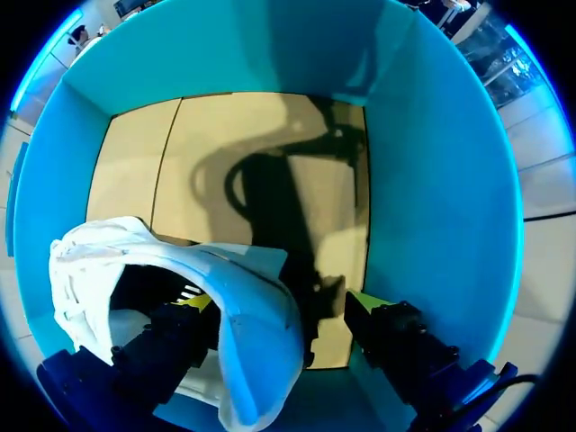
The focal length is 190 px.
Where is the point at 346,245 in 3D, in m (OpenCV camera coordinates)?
(0.052, 0.022, 0.161)

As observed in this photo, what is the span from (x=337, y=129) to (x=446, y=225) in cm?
14.2

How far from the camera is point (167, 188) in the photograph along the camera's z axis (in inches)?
6.34

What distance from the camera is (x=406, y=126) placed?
10.4 centimetres

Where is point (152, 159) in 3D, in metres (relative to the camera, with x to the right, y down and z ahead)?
(-0.147, -0.067, 0.163)

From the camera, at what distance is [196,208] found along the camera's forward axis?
160mm

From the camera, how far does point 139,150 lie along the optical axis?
0.16m

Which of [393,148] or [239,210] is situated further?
[239,210]

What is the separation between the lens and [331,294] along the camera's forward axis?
0.16m

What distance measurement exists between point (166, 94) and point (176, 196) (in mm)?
136

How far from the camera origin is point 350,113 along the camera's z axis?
175 mm

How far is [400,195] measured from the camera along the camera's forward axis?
0.12m

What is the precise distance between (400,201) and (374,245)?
50 millimetres

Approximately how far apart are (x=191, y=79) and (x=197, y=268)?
0.20 metres

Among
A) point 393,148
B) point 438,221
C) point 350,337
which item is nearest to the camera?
point 438,221

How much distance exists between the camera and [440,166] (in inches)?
2.95

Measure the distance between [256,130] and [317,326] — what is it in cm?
19.3

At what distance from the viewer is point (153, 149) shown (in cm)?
16.4

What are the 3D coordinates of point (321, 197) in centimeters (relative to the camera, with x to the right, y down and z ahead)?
(3.1, -2.0, 16.4)

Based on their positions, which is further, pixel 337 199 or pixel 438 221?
pixel 337 199

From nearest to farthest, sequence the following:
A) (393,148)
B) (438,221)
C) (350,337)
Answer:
(438,221) → (393,148) → (350,337)

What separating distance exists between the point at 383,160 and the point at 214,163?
0.15 m
